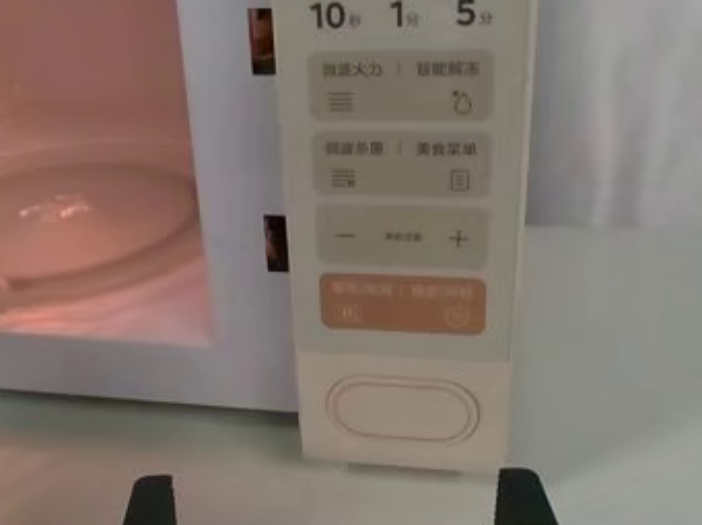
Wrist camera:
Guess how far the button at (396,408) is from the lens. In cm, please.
30.9 centimeters

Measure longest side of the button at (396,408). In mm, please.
58 millimeters

